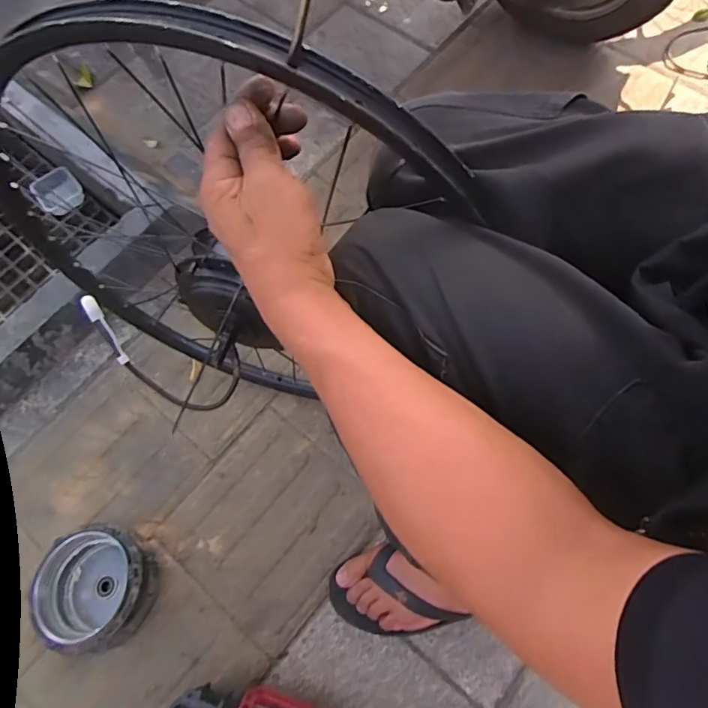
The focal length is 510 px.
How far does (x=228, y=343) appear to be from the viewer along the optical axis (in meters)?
0.54

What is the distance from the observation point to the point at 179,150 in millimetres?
959

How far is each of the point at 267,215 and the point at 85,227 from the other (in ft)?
2.76

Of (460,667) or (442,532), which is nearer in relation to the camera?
(442,532)

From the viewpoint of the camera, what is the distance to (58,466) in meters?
0.78

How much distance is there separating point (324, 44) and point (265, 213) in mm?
949

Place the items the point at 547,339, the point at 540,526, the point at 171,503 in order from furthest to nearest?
1. the point at 171,503
2. the point at 547,339
3. the point at 540,526

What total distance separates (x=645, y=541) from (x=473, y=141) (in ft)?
0.94

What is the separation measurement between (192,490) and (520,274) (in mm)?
604

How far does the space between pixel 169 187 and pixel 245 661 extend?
2.597 ft

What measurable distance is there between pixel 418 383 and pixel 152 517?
60.7 centimetres

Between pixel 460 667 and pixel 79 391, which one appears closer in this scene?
pixel 460 667

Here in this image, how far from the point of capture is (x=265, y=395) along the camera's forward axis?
808mm

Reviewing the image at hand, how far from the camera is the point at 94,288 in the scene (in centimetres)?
68.3

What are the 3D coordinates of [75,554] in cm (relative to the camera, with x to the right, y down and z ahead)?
(-37.7, 27.1, 69.4)

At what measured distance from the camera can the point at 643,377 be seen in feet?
1.01

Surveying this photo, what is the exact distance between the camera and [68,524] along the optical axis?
742 millimetres

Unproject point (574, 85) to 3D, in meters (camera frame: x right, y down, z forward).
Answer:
(0.450, -0.549, 1.048)

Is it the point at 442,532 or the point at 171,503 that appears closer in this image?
the point at 442,532

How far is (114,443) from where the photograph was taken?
31.10 inches

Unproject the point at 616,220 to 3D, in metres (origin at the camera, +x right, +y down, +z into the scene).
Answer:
(0.191, -0.097, 0.372)

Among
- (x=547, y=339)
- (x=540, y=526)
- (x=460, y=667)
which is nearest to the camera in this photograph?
(x=540, y=526)

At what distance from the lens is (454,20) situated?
1.08 metres
